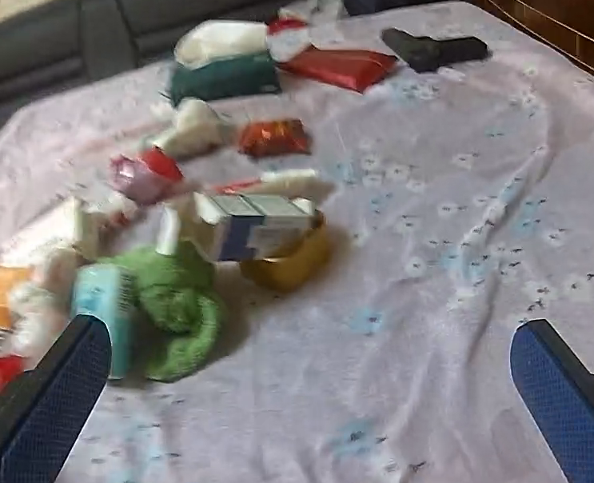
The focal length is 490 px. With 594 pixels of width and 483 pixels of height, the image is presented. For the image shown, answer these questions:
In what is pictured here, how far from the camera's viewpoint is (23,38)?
1506 mm

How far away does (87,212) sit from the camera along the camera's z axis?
0.428 m

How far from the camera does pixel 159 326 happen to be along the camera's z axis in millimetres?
326

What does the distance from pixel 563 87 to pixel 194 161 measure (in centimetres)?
44.0

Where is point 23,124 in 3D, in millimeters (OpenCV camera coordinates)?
(-494, -196, 767)

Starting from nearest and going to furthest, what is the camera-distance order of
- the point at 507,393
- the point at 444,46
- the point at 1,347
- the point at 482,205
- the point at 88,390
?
the point at 88,390 < the point at 507,393 < the point at 1,347 < the point at 482,205 < the point at 444,46

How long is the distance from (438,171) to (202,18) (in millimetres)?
1352

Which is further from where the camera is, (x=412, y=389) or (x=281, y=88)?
(x=281, y=88)

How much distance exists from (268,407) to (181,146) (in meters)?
0.335

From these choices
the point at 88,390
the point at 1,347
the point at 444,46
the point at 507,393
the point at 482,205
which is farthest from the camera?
the point at 444,46

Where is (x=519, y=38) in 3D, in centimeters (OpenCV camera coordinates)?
(32.6, -28.8, 61.9)

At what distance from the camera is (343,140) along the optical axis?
0.507m

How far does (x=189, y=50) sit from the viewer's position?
0.632 metres

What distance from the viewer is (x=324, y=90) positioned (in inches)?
23.77

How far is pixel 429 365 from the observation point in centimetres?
28.6

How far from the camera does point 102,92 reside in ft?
2.607

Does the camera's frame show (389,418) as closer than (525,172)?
Yes

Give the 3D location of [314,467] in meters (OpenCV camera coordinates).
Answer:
(0.009, 0.125, 0.251)

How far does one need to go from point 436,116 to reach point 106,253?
0.368 meters

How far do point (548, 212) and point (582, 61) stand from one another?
0.561 m

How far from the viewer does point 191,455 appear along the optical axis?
10.57 inches

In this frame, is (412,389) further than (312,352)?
No

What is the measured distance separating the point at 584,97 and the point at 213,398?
487 mm
